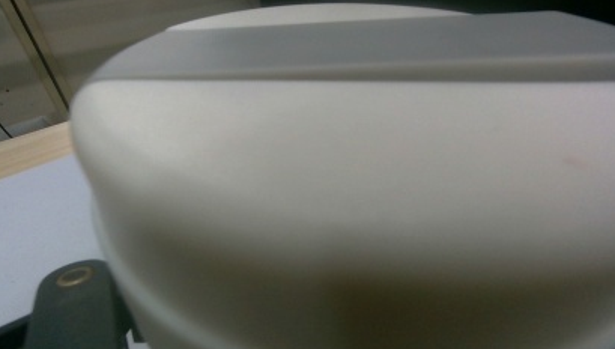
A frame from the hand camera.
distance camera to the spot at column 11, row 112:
1057 millimeters
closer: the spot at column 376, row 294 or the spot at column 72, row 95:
the spot at column 376, row 294
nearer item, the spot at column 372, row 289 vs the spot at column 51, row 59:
the spot at column 372, row 289
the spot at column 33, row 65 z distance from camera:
1048 millimeters
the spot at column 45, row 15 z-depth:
1021 millimeters
